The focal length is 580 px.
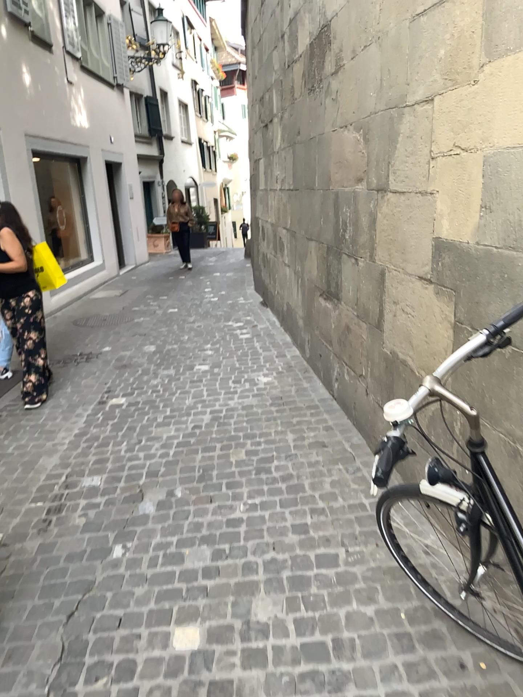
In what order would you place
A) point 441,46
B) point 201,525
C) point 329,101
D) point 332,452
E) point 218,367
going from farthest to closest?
point 218,367
point 329,101
point 332,452
point 201,525
point 441,46

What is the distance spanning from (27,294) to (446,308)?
3.20 meters

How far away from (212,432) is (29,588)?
1462mm

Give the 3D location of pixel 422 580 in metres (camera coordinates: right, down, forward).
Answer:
(0.53, 0.79, 1.92)

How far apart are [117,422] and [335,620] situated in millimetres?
2311

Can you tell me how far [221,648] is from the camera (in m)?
1.94

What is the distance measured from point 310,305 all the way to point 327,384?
0.67m

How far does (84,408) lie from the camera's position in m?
4.23

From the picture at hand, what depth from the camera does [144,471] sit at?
321 centimetres

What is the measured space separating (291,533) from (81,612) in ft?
2.91

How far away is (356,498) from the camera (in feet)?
8.94

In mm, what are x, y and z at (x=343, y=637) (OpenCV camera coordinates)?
(274, 981, 1934)

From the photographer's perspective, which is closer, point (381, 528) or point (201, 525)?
point (381, 528)

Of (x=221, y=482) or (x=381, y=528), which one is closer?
(x=381, y=528)

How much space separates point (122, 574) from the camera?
2363 mm

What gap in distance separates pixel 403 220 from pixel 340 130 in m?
1.03

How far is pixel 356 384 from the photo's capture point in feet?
11.0

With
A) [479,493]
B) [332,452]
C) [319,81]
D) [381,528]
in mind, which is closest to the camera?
[479,493]

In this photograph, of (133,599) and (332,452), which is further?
(332,452)

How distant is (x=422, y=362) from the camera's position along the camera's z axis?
2.44 m

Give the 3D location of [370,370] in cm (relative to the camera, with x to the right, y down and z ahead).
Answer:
(59, 16, 311)

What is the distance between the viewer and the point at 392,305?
2779mm

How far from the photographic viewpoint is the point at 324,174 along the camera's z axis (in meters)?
3.78
